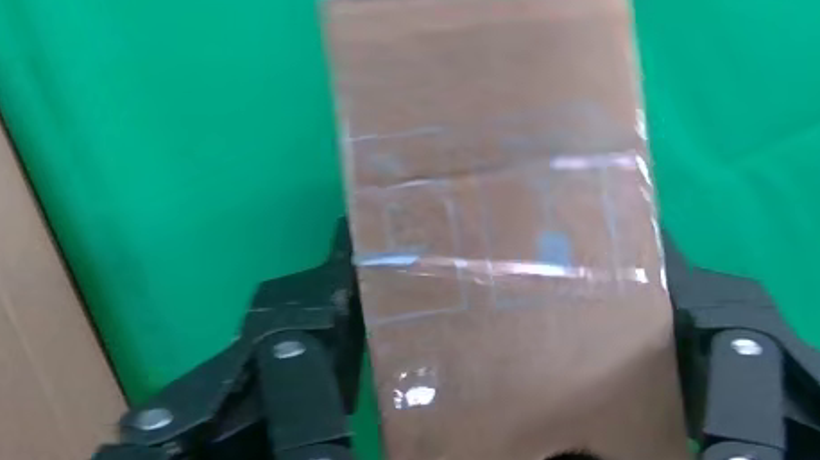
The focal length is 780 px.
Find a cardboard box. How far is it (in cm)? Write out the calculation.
Pixel: (495, 142)
Edges: (366, 313), (661, 275)
Size in the image = sqrt((661 - 366)^2 + (313 - 275)^2) = 297 px
Real size: about 5.1 cm
Depth = focal length * real size / size in the image = 780 * 5.1 / 297 = 13.4 cm
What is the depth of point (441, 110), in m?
0.13
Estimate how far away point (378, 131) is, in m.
0.13
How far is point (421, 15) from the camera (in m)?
0.13
